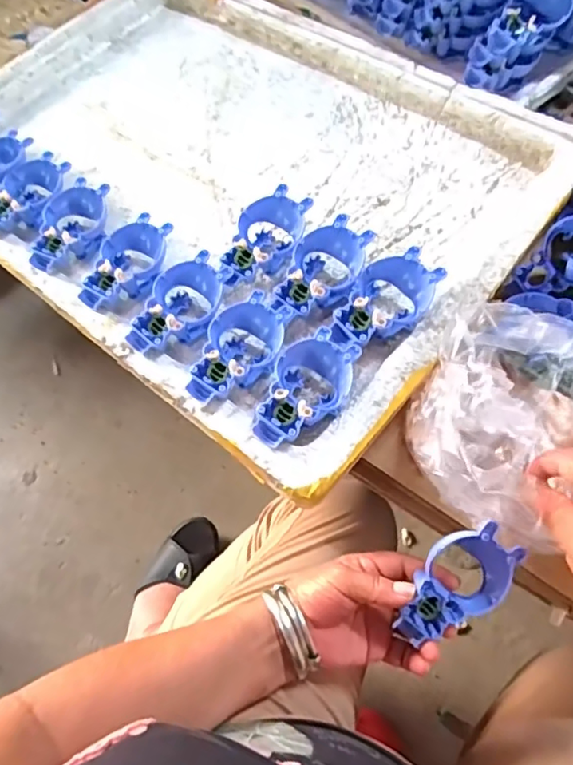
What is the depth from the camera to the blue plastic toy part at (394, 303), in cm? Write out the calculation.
Opposite edges: (418, 247), (347, 344)
Actual size across the view ≈ 10.1 cm
Size in pixels = √((418 − 347)² + (344 − 247)²) = 120 px
Focal length ≈ 560 px
Distance from the camera = focal length × actual size / size in pixels = 560 × 10.1 / 120 = 47.1 cm
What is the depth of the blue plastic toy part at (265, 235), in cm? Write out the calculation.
Opposite edges: (283, 184), (232, 286)
Actual size across the view ≈ 10.4 cm
Size in pixels = √((283 − 232)² + (286 − 184)²) = 114 px
Distance from the camera = focal length × actual size / size in pixels = 560 × 10.4 / 114 = 51.1 cm
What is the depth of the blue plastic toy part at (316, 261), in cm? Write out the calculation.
Opposite edges: (346, 215), (286, 321)
Actual size across the view ≈ 10.7 cm
Size in pixels = √((346 − 286)² + (321 − 215)²) = 122 px
Distance from the camera = focal length × actual size / size in pixels = 560 × 10.7 / 122 = 49.1 cm
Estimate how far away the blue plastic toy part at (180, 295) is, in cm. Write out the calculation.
Opposite edges: (203, 251), (146, 352)
Actual size across the view ≈ 10.2 cm
Size in pixels = √((203 − 146)² + (352 − 251)²) = 116 px
Distance from the camera = focal length × actual size / size in pixels = 560 × 10.2 / 116 = 49.2 cm
